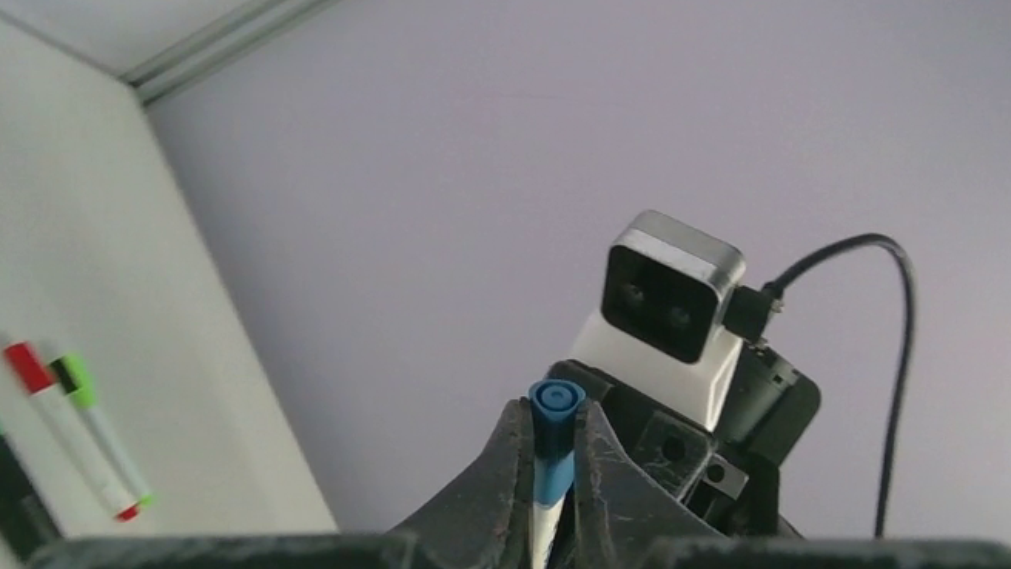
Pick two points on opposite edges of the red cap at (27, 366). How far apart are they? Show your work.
Physical span ~ 3.2 cm
Edge pixels: (12, 344), (44, 390)
Apparent span = sqrt((44 - 12)**2 + (390 - 344)**2) = 56 px
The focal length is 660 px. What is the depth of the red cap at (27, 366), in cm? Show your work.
Distance from the camera = focal length * physical span / apparent span = 660 * 3.2 / 56 = 37.7 cm
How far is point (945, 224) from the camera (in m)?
0.642
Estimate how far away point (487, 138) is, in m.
0.684
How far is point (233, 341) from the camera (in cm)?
62.2
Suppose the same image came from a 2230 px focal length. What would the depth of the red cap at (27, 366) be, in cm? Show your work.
Distance from the camera = focal length * physical span / apparent span = 2230 * 3.2 / 56 = 127.4 cm
